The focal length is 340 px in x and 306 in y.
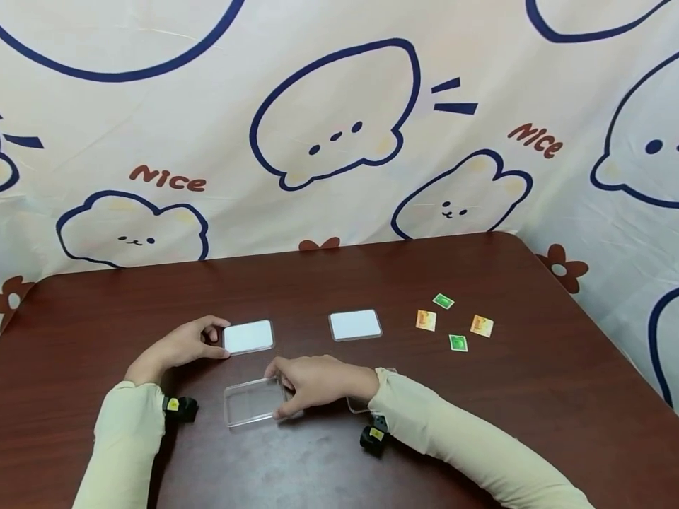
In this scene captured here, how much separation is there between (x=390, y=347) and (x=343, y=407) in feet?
0.426

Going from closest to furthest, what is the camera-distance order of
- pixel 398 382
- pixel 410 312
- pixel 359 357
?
pixel 398 382 < pixel 359 357 < pixel 410 312

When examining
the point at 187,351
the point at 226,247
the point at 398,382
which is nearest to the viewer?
the point at 398,382

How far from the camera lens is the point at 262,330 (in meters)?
0.550

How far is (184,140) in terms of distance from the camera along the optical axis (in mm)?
436

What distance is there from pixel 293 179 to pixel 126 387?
0.408 m

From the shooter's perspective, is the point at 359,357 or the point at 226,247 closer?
the point at 359,357

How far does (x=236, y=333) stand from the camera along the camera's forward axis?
54.1 centimetres

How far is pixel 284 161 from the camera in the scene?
1.724ft

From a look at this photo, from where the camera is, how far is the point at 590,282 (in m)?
0.652

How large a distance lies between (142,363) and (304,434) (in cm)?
23.5

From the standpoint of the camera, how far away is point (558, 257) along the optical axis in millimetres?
709

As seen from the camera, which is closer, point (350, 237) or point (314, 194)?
point (314, 194)

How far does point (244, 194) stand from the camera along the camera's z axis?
1.812ft

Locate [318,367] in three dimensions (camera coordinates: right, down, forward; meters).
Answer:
(-0.027, 0.159, 0.425)

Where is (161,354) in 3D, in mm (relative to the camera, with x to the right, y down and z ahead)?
(-231, 144, 421)

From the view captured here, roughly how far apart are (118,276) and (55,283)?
0.113m

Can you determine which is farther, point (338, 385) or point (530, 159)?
point (530, 159)

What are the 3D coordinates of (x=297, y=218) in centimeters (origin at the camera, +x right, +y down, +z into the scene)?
(-8.1, -7.6, 63.8)

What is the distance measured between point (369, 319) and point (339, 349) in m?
0.077

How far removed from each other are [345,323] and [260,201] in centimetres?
27.2

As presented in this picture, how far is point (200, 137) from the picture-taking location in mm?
438

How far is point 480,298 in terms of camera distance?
62.8 centimetres
